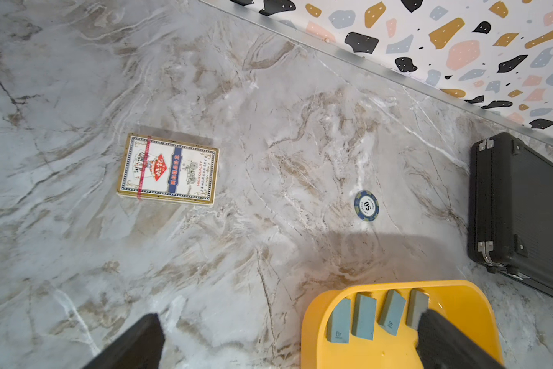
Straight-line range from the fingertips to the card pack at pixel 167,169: twenty-one centimetres.
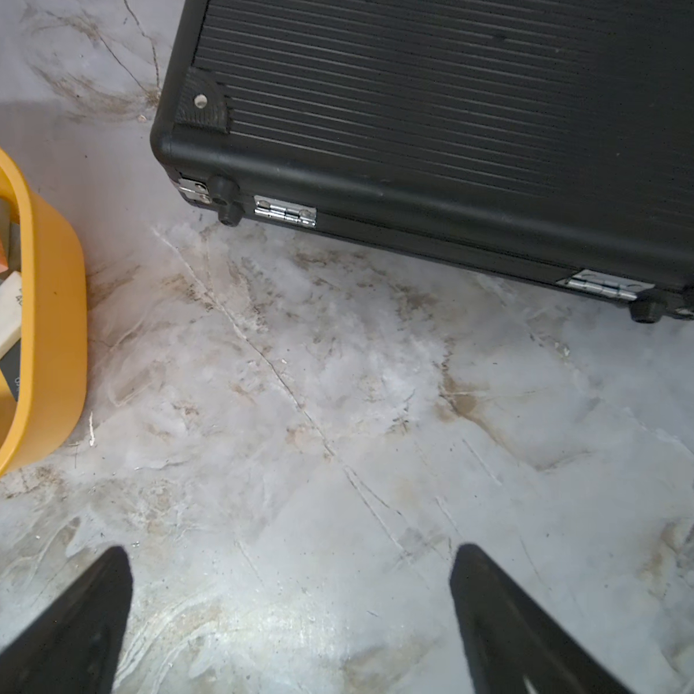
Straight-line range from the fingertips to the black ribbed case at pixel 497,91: nineteen centimetres.
